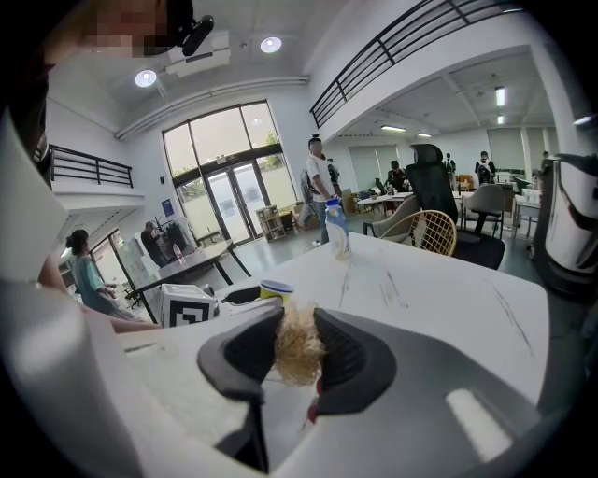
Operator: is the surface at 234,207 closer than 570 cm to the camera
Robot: yes
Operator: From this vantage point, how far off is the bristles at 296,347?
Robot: about 9 cm
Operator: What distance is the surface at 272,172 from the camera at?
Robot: about 400 cm
